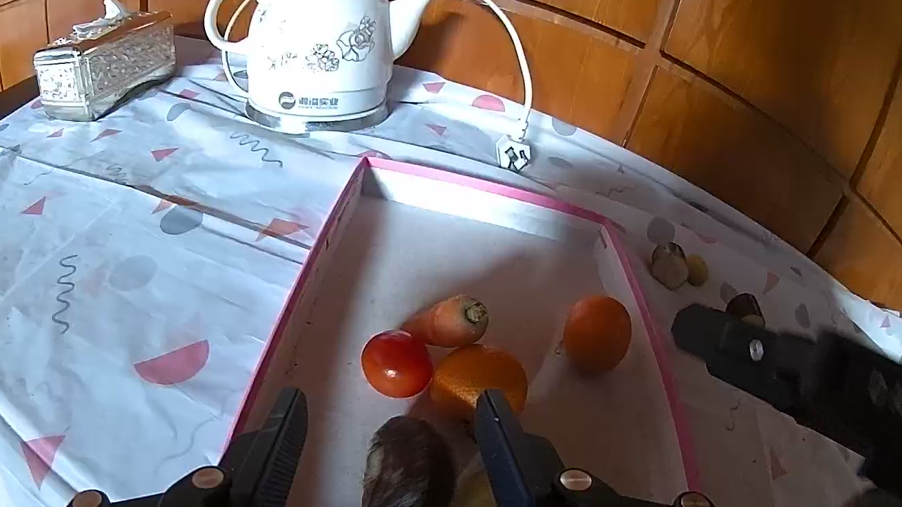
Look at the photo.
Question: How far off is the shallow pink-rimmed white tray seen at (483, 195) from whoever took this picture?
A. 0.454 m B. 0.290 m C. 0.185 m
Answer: B

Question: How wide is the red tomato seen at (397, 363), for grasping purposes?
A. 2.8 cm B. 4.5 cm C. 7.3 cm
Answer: A

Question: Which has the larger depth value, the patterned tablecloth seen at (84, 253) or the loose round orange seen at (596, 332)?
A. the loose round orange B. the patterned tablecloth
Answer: B

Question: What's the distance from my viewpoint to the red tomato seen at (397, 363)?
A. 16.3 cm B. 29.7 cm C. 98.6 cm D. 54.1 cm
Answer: A

